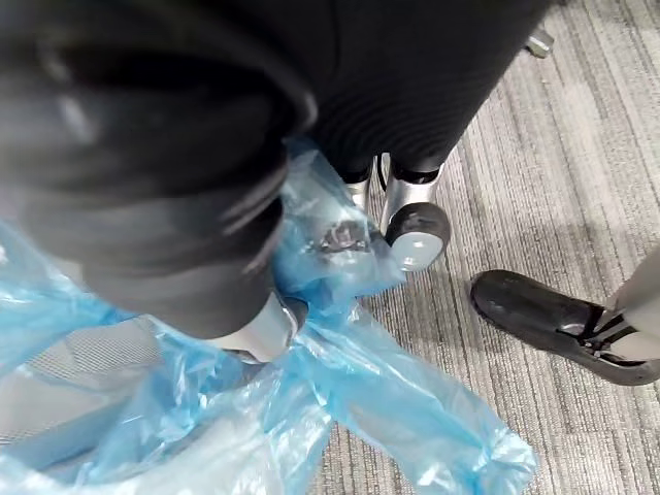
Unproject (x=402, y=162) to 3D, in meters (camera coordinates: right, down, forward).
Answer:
(0.024, -0.029, 0.090)

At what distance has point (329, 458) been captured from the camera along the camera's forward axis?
35.7 cm

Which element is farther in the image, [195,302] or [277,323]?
[277,323]

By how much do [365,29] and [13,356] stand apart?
23.8cm

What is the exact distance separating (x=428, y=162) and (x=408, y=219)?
2.2cm

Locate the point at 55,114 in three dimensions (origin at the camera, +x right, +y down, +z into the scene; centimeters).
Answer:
(-3.0, -1.7, 3.5)

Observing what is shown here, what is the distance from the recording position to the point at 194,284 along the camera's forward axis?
0.063 m

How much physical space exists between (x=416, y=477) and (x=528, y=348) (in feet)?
0.992

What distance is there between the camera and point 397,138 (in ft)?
0.242

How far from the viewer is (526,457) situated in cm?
14.4

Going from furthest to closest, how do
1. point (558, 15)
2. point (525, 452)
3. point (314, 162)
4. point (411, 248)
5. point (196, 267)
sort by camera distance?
point (558, 15), point (525, 452), point (411, 248), point (314, 162), point (196, 267)

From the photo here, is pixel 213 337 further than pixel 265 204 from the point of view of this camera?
Yes

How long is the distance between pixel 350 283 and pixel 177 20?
3.99 inches

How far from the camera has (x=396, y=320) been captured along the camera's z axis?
38.8 cm

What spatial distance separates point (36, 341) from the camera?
178 mm

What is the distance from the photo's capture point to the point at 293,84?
0.159 feet

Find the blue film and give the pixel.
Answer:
(340, 383)

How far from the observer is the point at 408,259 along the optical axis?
4.67 inches
